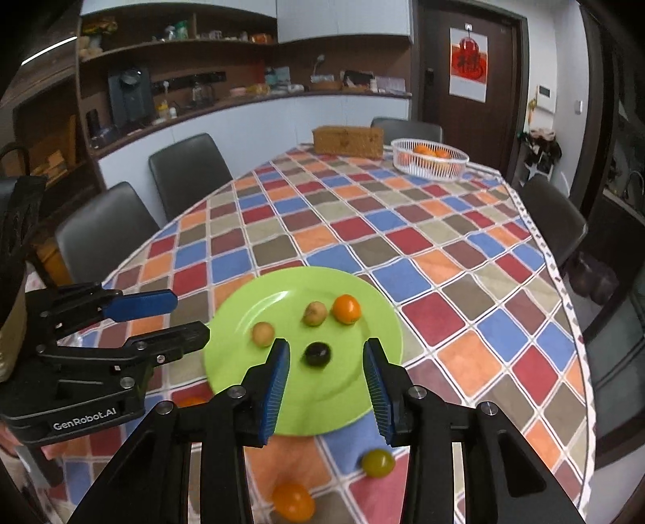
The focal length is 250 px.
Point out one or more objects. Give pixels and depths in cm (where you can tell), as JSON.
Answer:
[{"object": "dark plum", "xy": [316, 353], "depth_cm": 23.3}, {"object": "green plate", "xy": [354, 403], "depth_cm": 19.7}, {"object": "white basket", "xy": [428, 157]}]

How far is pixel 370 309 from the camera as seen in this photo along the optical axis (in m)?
0.286

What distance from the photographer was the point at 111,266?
620 mm

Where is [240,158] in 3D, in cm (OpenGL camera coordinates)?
(-48.7, 62.0, -134.2)

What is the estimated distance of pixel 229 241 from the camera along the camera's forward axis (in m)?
0.444

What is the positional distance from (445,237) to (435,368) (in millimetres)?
270

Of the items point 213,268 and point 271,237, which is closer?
point 213,268

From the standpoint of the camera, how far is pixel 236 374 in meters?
0.229

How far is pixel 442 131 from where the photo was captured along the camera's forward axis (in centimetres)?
99.5

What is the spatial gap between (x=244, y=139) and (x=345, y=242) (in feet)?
4.146

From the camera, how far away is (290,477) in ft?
0.510

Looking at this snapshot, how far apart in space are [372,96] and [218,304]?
179.7 centimetres

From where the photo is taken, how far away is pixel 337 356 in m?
0.251

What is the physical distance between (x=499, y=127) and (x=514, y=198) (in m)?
1.666

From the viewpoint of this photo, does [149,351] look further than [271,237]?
No

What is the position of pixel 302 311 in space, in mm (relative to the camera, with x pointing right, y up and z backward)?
(-24, -60, -301)

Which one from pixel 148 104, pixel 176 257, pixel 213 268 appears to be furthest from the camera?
pixel 148 104

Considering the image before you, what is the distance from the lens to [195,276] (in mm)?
372
